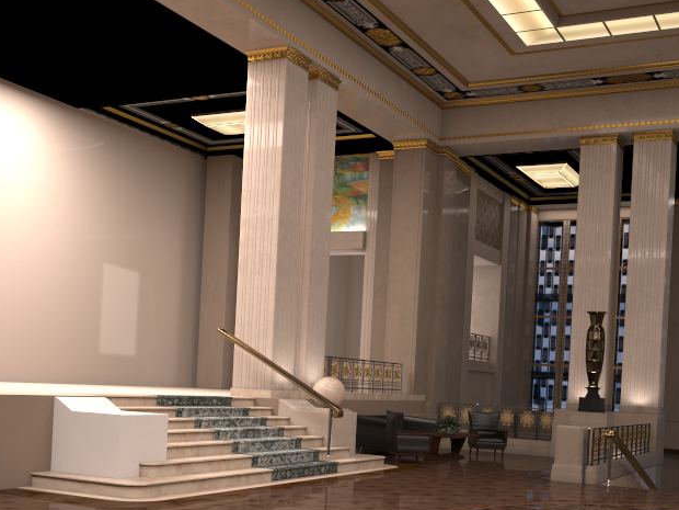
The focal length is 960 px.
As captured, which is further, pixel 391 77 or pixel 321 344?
pixel 391 77

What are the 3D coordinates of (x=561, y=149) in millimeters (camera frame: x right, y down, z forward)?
(4629, -2158, 20739)

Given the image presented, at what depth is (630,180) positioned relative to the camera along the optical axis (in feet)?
76.4

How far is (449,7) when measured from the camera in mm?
16085

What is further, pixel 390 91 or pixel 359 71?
pixel 390 91

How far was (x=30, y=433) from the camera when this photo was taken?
9941 millimetres

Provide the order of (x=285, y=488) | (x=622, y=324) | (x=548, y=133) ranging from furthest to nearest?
(x=622, y=324) → (x=548, y=133) → (x=285, y=488)

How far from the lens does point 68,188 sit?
1899 centimetres

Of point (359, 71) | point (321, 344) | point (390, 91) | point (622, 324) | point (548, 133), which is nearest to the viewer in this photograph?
point (321, 344)

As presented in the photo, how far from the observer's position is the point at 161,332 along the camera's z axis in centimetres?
2144

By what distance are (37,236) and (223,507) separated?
10.6m

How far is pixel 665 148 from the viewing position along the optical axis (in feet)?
62.1

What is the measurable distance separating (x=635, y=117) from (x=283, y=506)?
12.6m

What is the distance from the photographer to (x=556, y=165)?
22.5 meters

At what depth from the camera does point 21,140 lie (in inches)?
707

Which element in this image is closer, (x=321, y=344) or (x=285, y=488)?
(x=285, y=488)

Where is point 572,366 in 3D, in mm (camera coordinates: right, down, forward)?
(4610, 2210, 19077)

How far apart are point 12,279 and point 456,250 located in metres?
9.61

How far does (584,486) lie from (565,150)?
396 inches

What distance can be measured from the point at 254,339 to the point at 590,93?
8.92 meters

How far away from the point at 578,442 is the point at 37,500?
787 cm

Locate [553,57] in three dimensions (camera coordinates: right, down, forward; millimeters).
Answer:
(3862, -3513, 18155)

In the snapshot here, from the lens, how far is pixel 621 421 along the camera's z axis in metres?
18.2
